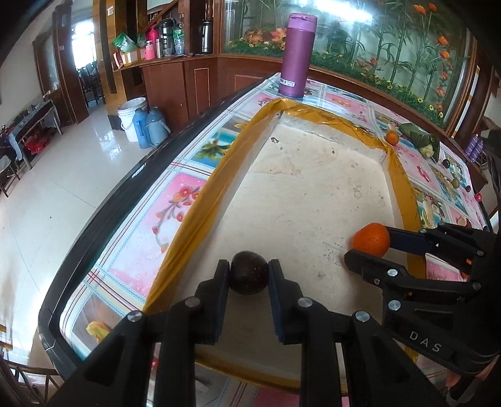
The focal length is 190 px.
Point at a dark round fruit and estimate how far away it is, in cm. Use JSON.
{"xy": [248, 276], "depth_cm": 10.8}
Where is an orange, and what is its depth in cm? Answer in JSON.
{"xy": [370, 239], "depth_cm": 12.5}
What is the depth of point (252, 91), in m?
0.346
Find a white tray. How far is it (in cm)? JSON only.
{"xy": [313, 187], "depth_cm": 19.4}
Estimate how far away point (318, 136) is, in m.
0.250
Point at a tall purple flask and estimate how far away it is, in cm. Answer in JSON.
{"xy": [297, 56], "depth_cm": 29.7}
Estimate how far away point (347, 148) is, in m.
0.245
